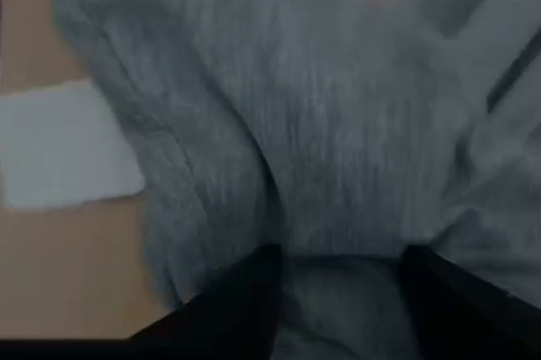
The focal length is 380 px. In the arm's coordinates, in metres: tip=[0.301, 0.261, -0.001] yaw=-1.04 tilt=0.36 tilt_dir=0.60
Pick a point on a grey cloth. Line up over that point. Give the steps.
Grey cloth: at (296, 92)
Where the gripper would land: (343, 259)
Offset right in the picture ≈ -0.013 m
Offset up in the picture ≈ 0.046 m
Picture right, in the arm's axes = (cos(yaw), sin(yaw)) = (cos(-1.04), sin(-1.04)) = (0.506, -0.862)
Picture up, in the arm's axes = (-sin(yaw), cos(yaw)) = (0.862, 0.506)
Move = offset right × picture right + offset up × picture up = -0.013 × (0.506, -0.862) + 0.046 × (0.862, 0.506) = (0.033, 0.034) m
Target = tip + move = (0.301, 0.261) + (0.033, 0.034) = (0.334, 0.295) m
Length of the move = √(0.033² + 0.034²) = 0.047 m
Lined up to begin with (within 0.02 m)? 0.047 ≥ 0.02, so no
